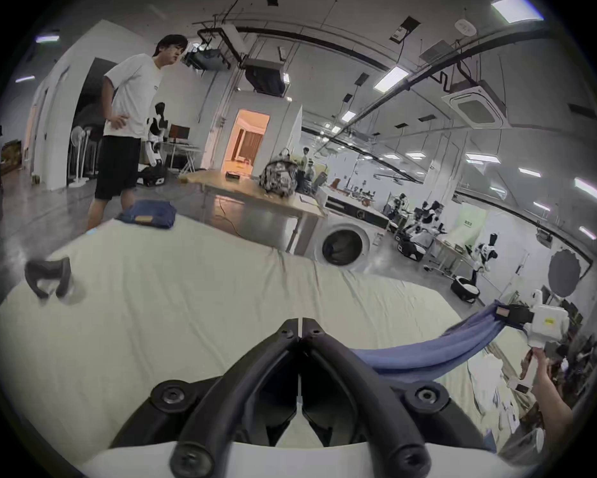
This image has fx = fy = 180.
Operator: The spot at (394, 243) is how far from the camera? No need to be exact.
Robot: Roughly 4.70 metres.
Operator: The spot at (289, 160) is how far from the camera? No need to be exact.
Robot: Roughly 1.21 metres.
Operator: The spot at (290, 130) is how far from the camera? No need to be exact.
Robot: Roughly 5.30 metres.
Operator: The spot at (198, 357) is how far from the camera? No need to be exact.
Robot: Roughly 0.29 metres.
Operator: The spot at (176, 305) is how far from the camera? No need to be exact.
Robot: Roughly 0.37 metres.
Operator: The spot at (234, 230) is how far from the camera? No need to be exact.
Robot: Roughly 2.16 metres.
